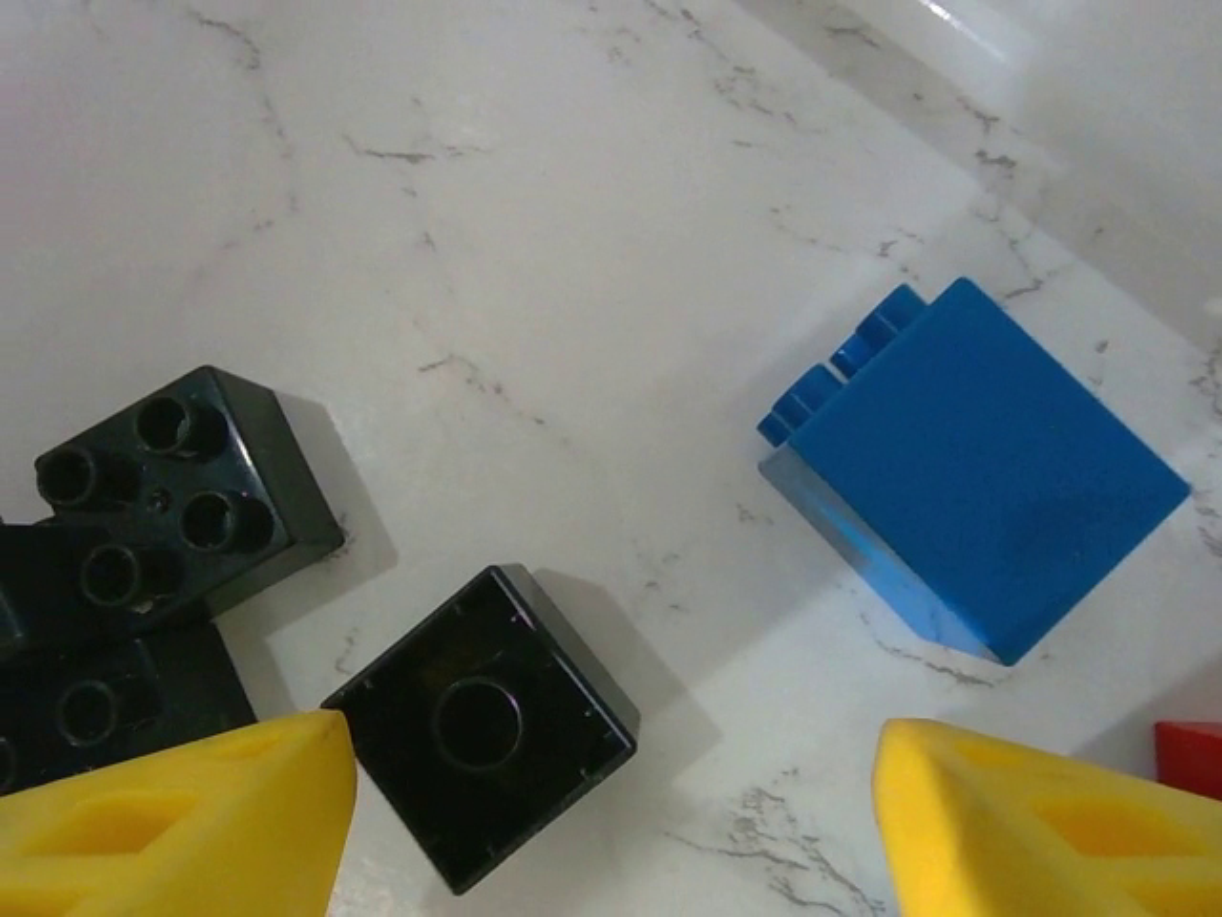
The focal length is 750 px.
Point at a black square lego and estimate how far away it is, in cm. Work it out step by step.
Position in the image: (489, 717)
Edges: (389, 800), (582, 644)
Span in pixels = √((582 − 389)² + (800 − 644)²) = 248 px
Actual span ≈ 3.5 cm
Depth = focal length × actual span / span in pixels = 750 × 3.5 / 248 = 10.6 cm
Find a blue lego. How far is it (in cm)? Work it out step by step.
Position in the image: (957, 463)
Edges: (844, 345), (1085, 593)
Span in pixels = √((1085 − 844)² + (593 − 345)²) = 346 px
Actual span ≈ 4.3 cm
Depth = focal length × actual span / span in pixels = 750 × 4.3 / 346 = 9.3 cm
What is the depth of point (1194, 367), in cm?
12.2
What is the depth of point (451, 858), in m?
0.104
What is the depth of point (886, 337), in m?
0.098
